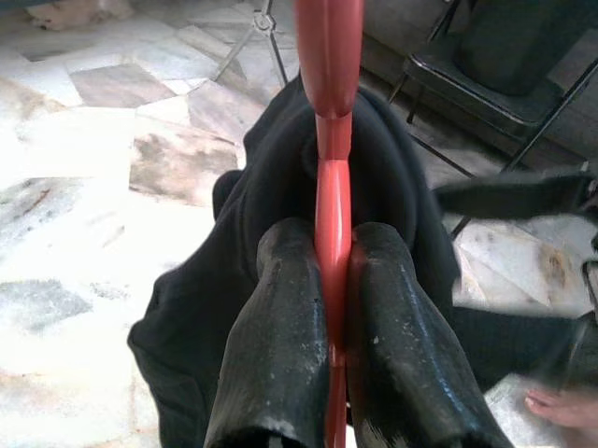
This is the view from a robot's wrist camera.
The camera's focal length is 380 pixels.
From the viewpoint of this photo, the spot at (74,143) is one thousand thirty-seven millimetres away.
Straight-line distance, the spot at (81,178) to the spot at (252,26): six hundred eighty-two millimetres.
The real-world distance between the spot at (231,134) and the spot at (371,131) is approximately one thousand one hundred forty-one millimetres.
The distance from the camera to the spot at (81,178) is nine hundred seventy-one millimetres.
